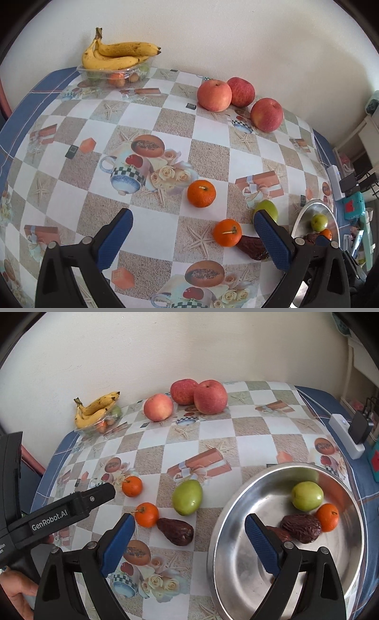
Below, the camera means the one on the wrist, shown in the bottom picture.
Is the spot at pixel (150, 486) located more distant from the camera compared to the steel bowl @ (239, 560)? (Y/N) Y
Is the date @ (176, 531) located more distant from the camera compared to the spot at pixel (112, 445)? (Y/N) N
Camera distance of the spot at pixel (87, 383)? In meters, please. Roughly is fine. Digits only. 0.36
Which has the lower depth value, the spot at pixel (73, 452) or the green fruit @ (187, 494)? green fruit @ (187, 494)
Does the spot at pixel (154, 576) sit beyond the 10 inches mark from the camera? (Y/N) N
